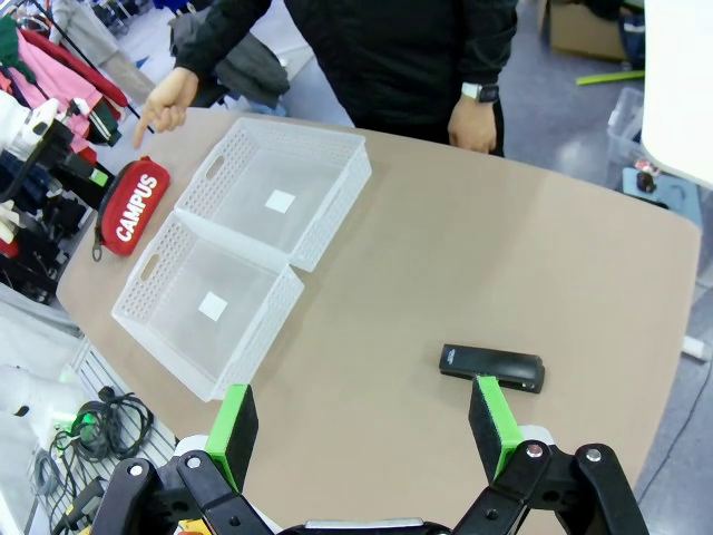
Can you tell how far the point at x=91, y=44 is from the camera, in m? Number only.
1.930

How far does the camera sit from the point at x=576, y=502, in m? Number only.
0.082

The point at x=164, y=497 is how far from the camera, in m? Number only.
0.083

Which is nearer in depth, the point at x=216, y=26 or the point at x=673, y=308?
point at x=673, y=308

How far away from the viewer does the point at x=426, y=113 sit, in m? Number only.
0.707

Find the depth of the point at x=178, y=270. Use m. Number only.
0.685

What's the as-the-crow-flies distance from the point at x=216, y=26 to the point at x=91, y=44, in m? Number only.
2.249

